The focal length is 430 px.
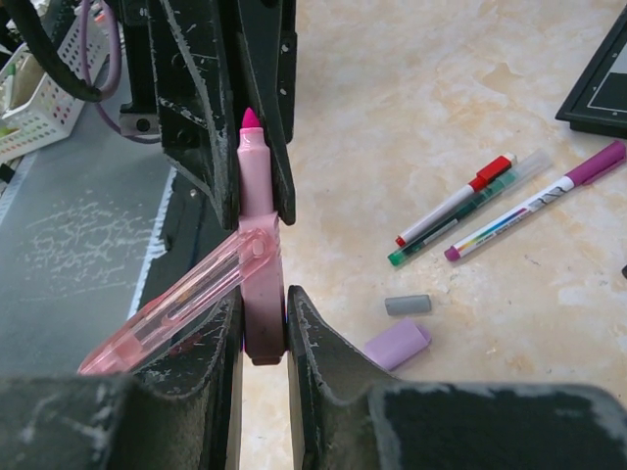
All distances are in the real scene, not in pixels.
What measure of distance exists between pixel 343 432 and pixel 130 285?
0.437 meters

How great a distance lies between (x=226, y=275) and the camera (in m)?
0.123

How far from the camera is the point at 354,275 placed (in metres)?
0.348

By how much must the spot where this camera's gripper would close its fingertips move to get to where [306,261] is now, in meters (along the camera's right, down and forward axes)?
(0.009, 0.002, 0.226)

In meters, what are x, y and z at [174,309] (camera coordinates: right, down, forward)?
(-0.042, 0.022, 0.124)

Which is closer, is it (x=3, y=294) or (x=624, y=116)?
(x=624, y=116)

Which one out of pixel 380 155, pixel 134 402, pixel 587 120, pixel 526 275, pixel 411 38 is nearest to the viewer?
pixel 134 402

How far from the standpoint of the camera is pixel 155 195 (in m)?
0.505

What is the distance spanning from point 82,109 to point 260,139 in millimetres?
749

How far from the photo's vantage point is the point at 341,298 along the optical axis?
1.118 ft

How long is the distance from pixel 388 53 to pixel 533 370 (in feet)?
1.190

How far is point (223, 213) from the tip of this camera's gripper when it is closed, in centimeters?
3.6

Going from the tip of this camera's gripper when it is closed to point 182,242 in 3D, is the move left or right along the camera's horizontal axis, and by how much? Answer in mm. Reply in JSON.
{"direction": "left", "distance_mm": 124}

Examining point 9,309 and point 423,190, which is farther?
point 9,309

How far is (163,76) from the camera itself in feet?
0.479

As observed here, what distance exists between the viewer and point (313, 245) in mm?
381

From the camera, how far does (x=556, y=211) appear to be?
0.312 metres

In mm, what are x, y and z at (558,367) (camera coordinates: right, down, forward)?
(145, 79, 261)

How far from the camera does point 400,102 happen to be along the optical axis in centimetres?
43.4

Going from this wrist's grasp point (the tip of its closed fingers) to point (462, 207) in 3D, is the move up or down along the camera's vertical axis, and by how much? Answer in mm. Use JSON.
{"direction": "up", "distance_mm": 43}

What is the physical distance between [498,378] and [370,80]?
331 mm

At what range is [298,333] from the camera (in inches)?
3.96

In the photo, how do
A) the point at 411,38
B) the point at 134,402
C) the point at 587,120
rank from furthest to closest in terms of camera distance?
the point at 411,38 > the point at 587,120 > the point at 134,402

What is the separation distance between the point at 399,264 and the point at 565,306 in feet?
0.368

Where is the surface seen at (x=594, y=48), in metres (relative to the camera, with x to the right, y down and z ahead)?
(0.237, -0.158, 0.376)

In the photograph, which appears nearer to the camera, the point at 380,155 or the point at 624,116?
the point at 624,116

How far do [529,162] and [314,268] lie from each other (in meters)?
0.187
